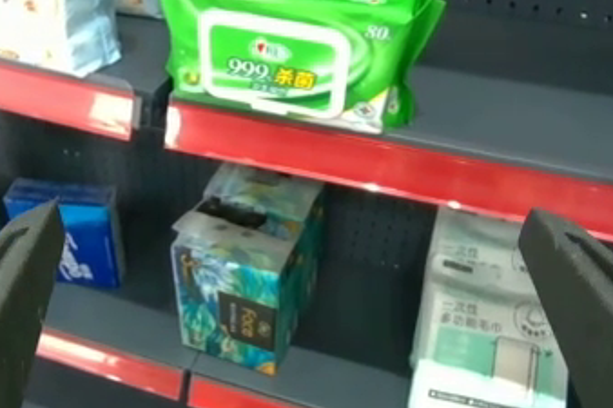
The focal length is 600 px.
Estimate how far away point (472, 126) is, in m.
0.47
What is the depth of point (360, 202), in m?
0.85
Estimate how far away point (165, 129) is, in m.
0.51
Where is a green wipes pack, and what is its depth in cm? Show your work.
Pixel: (296, 40)
Endpoints: (167, 30), (419, 57)
Size in the image = √((419 − 167)² + (57 − 30)²) = 253 px
Physical size ≈ 18.8 cm
Depth = focal length × physical size / size in the image = 600 × 18.8 / 253 = 44.6 cm
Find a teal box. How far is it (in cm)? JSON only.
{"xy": [251, 267], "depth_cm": 64.2}
